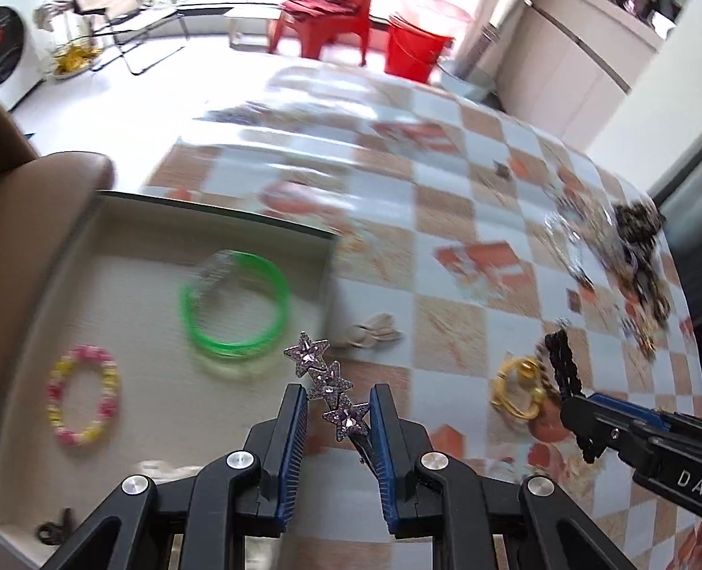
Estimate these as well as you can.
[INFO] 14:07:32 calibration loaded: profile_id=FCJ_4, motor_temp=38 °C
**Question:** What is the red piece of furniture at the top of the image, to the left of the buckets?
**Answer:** A red plastic chair or stool.

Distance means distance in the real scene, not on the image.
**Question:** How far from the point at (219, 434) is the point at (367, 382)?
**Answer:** 0.107 m.

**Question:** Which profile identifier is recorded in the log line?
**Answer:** FCJ_4

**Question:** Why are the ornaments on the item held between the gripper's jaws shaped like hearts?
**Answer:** The ornaments on the held item are shaped like stars, not hearts.

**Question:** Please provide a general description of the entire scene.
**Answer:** A dark two-jawed gripper holds a hair accessory decorated with sparkling stars above a table with a checkered covering. To the left is an open, light-coloured box containing several small items, and various accessories are scattered across the table to the right. Red furniture and buckets stand on a bright floor in the background.

